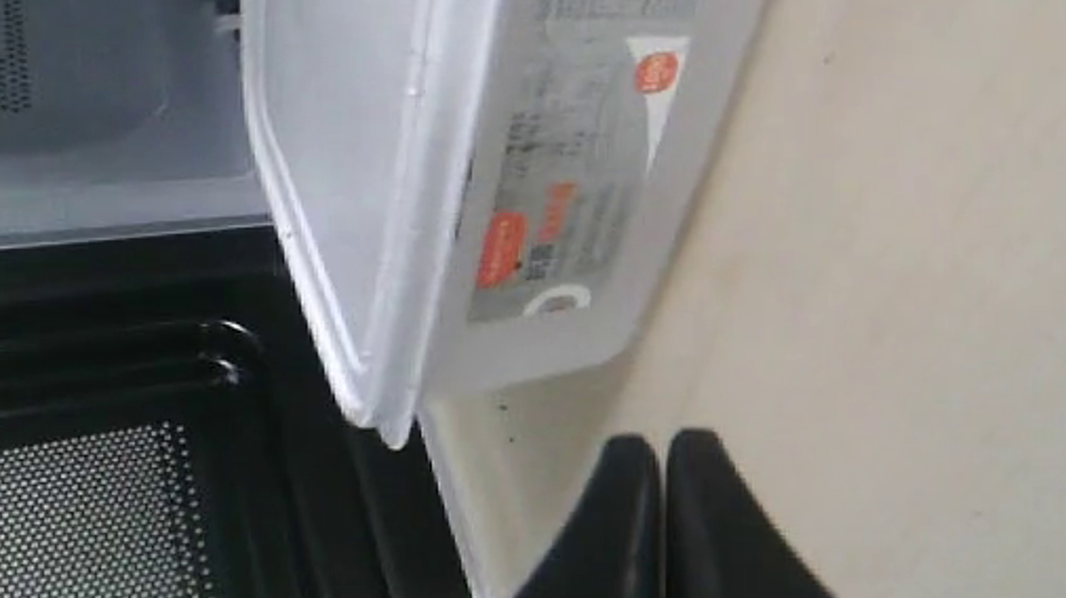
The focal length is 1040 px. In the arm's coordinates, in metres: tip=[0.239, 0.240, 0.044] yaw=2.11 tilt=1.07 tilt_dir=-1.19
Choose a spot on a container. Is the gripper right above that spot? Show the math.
Container: pixel (597, 43)
Going straight down, the gripper lands at: (1013, 440)
Error right in the picture ≈ -0.063 m
Error up in the picture ≈ 0.053 m
Picture right, in the arm's axes = (cos(yaw), sin(yaw)) = (cos(2.11), sin(2.11)) = (-0.513, 0.858)
Picture up, in the arm's axes = (-sin(yaw), cos(yaw)) = (-0.858, -0.513)
Move = error right * picture right + error up * picture up = -0.063 * (-0.513, 0.858) + 0.053 * (-0.858, -0.513) = (-0.013, -0.081) m
Goal = tip + move = (0.239, 0.240) + (-0.013, -0.081) = (0.226, 0.159) m
Distance to move = sqrt((-0.013)^2 + (-0.081)^2) = 0.082 m
Lined up (within 0.02 m)? 0.082 >= 0.02, so no
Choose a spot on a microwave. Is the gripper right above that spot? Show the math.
Microwave: pixel (93, 22)
Going straight down, the gripper lands at: (1013, 440)
Error right in the picture ≈ -0.393 m
Error up in the picture ≈ 0.045 m
Picture right, in the arm's axes = (cos(yaw), sin(yaw)) = (cos(2.11), sin(2.11)) = (-0.513, 0.858)
Picture up, in the arm's axes = (-sin(yaw), cos(yaw)) = (-0.858, -0.513)
Move = error right * picture right + error up * picture up = -0.393 * (-0.513, 0.858) + 0.045 * (-0.858, -0.513) = (0.163, -0.360) m
Goal = tip + move = (0.239, 0.240) + (0.163, -0.360) = (0.402, -0.120) m
Distance to move = sqrt(0.163^2 + (-0.360)^2) = 0.395 m
Lined up (within 0.02 m)? 0.395 >= 0.02, so no
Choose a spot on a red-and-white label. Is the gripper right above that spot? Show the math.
Red-and-white label: pixel (656, 74)
Going straight down, the gripper lands at: (1013, 440)
Error right in the picture ≈ -0.066 m
Error up in the picture ≈ 0.047 m
Picture right, in the arm's axes = (cos(yaw), sin(yaw)) = (cos(2.11), sin(2.11)) = (-0.513, 0.858)
Picture up, in the arm's axes = (-sin(yaw), cos(yaw)) = (-0.858, -0.513)
Move = error right * picture right + error up * picture up = -0.066 * (-0.513, 0.858) + 0.047 * (-0.858, -0.513) = (-0.006, -0.081) m
Goal = tip + move = (0.239, 0.240) + (-0.006, -0.081) = (0.233, 0.159) m
Distance to move = sqrt((-0.006)^2 + (-0.081)^2) = 0.081 m
Lined up (within 0.02 m)? 0.081 >= 0.02, so no
